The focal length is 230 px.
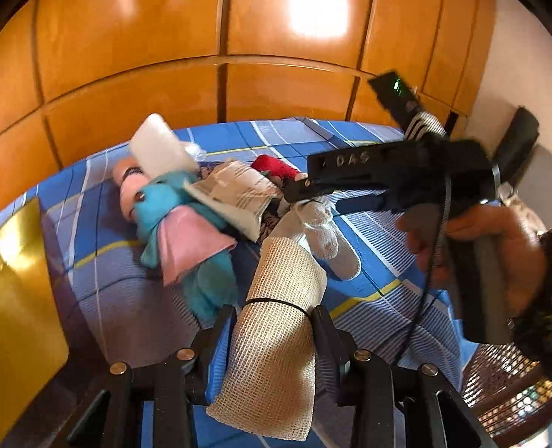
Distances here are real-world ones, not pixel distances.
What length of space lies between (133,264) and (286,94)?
490 millimetres

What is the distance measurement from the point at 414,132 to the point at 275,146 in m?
0.300

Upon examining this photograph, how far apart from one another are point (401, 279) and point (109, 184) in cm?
39.9

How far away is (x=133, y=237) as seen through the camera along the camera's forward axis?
21.1 cm

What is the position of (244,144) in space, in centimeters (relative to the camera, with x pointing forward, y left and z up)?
(38.9, 5.4, 14.0)

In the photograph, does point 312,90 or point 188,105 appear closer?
point 188,105

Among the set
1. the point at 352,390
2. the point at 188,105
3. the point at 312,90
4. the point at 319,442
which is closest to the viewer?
the point at 352,390

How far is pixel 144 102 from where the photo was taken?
35.2 cm

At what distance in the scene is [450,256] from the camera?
0.113 m

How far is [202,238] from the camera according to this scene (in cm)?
18.1

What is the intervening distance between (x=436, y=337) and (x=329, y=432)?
0.407 feet

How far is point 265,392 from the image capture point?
7.5 centimetres

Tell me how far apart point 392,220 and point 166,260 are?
0.882 ft

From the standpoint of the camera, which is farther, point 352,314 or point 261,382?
point 352,314

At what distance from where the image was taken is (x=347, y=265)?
20.3 cm

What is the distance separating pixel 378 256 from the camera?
0.764 ft

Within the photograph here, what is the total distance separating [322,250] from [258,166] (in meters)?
0.125

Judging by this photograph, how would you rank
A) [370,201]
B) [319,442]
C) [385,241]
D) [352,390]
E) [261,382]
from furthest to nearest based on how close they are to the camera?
1. [385,241]
2. [370,201]
3. [319,442]
4. [261,382]
5. [352,390]

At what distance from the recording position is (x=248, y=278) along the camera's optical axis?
0.188m

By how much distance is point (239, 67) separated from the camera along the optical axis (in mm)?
399

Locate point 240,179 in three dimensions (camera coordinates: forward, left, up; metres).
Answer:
(0.218, 0.034, 0.043)

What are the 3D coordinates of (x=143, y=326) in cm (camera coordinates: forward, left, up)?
(14.9, 10.6, -7.9)
